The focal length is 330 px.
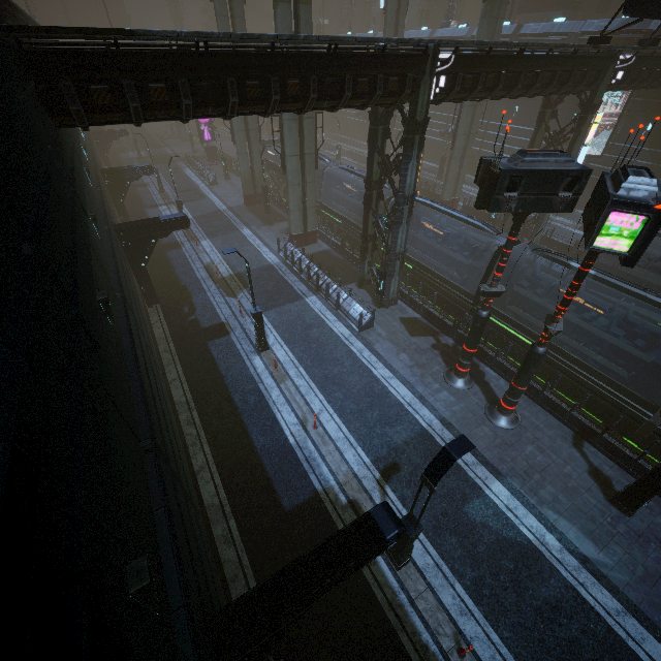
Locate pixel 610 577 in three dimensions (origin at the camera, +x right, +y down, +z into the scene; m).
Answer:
(8.24, 7.27, 9.71)

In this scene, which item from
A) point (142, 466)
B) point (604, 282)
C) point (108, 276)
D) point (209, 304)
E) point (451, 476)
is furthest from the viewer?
point (209, 304)

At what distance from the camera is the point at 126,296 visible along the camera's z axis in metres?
10.8

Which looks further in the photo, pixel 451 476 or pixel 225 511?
pixel 451 476

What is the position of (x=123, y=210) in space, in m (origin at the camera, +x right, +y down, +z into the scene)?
(-16.77, -9.74, 26.77)

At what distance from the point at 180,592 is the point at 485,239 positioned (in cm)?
2956

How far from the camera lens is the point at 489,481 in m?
11.9

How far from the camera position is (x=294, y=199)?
925 inches

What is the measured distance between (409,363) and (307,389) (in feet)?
17.3

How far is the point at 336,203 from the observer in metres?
26.4

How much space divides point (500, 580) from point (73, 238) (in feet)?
45.0

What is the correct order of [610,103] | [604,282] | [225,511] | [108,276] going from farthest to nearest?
1. [610,103]
2. [604,282]
3. [225,511]
4. [108,276]

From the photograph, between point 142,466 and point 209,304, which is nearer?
point 142,466

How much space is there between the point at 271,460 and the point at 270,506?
1675 mm

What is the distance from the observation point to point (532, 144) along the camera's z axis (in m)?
22.4

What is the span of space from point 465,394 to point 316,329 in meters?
8.17

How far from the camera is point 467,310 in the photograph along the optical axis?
18078 millimetres

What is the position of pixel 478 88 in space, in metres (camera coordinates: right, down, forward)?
(6.24, -10.20, 13.91)

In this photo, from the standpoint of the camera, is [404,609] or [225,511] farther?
[225,511]

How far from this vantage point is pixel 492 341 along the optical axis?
17.5 metres

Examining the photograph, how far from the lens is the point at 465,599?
9297 millimetres

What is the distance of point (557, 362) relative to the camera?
47.9 feet

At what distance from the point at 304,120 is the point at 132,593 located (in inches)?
929
